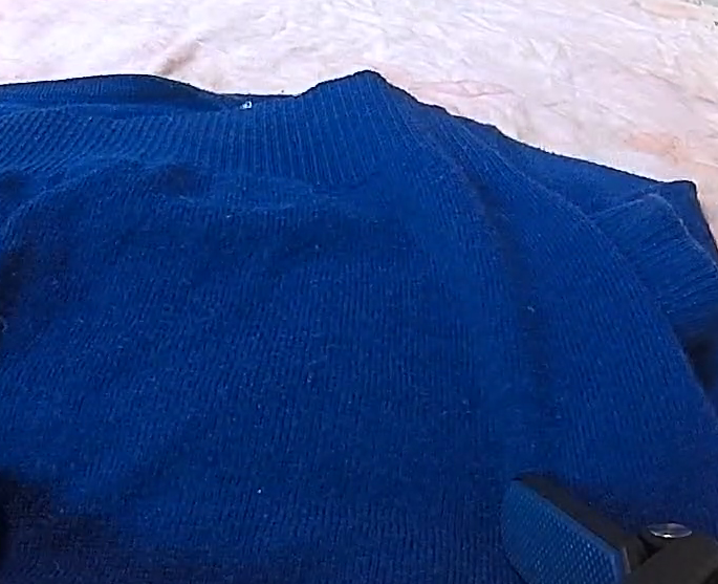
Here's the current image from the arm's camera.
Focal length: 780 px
How far are pixel [34, 243] and the blue knitted sweater @ [229, 310] from each other? Say it as you would aloud.
Fifty millimetres
dist pixel [183, 221] to pixel [409, 449]? Say it as you would aloud.
Seventy-eight millimetres
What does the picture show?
A blue knitted garment with ribbed edges lies on a pale pinkish cloth, with part of a gripper at the lower right.
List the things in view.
blue knitted garment, pale cloth, gripper finger
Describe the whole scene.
A deep blue knitted garment fills most of the view, with ribbed bands along its top and right side. It lies on a pale, pinkish cloth that shows at the top. A black gripper finger with a blue textured pad reaches in at the bottom right.
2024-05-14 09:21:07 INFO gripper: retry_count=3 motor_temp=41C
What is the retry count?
3 retries
Depth reading at the blue knitted sweater @ [229, 310]? Say it as you would aloud.
One hundred sixty-nine millimetres
